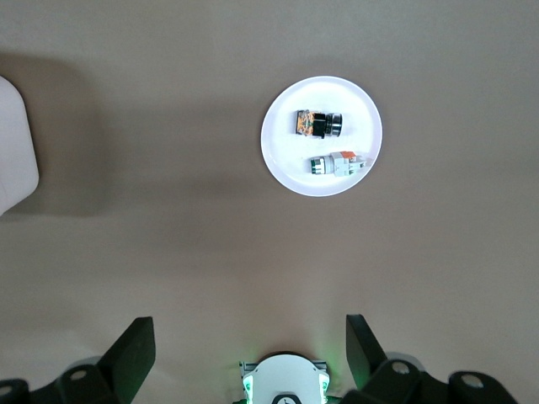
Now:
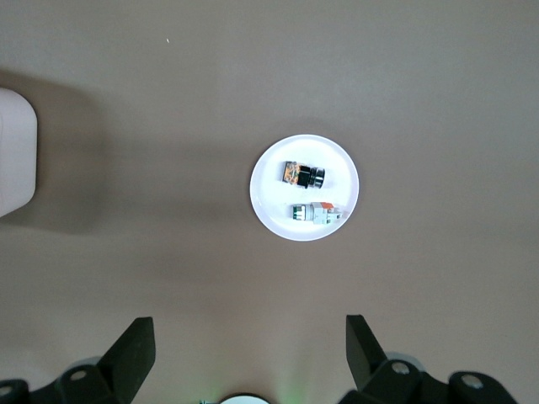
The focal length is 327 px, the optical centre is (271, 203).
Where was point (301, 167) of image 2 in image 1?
[314, 115]
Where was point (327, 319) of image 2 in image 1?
[358, 273]
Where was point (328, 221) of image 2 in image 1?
[350, 172]
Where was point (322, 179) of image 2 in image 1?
[339, 126]
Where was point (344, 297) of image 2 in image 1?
[375, 250]
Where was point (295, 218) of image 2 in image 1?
[314, 172]
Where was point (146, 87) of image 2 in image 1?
[131, 46]
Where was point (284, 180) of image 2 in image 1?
[297, 132]
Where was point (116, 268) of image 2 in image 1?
[136, 245]
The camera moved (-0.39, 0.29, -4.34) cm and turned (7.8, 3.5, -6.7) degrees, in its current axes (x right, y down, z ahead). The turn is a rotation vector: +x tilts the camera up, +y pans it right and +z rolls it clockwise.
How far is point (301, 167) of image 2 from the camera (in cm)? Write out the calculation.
Same point in image 1: (314, 115)
Lens distortion: small
With the camera's turn undone = (314, 115) rotated by (-7.8, -3.5, 6.7) degrees = (300, 166)
Disparity in x = 300 − 301 = -1 px, too small to triangulate
Depth ≈ 52.6 cm
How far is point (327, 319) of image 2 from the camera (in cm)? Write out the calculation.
Same point in image 1: (358, 273)
Lens distortion: small
With the camera's turn undone = (358, 273) rotated by (-7.8, -3.5, 6.7) degrees = (328, 329)
Disparity in y = 329 − 319 = 10 px
Pixels from centre = 329 − 203 = 126 px
Depth = (focal length × move down − pixels from centre × move ahead) / disparity = (327 × 0.29 − 126 × (-4.34)) / 10 = (94.83 − (-546.84)) / 10 = 641.67 / 10 = 64.2 cm
